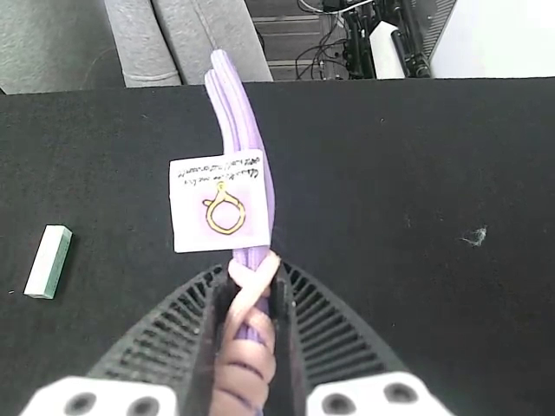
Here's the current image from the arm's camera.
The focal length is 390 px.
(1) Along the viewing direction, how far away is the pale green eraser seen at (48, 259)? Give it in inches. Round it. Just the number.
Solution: 13
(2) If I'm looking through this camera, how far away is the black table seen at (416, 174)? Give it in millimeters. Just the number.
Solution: 361
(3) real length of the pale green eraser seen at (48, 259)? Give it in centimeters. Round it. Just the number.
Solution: 6
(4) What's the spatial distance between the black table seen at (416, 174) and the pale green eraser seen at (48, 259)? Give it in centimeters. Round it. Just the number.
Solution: 33
